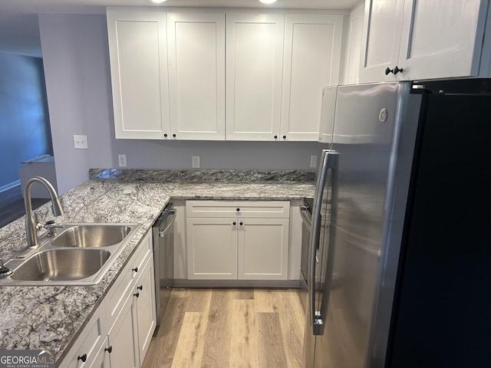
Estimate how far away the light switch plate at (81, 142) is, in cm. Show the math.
Edge pixels: (73, 142), (87, 142)
Real span ≈ 12.9 cm
Apparent span = 87 - 73 = 14 px
Focal length ≈ 350 px
Depth = focal length × real span / apparent span = 350 × 12.9 / 14 = 322.5 cm
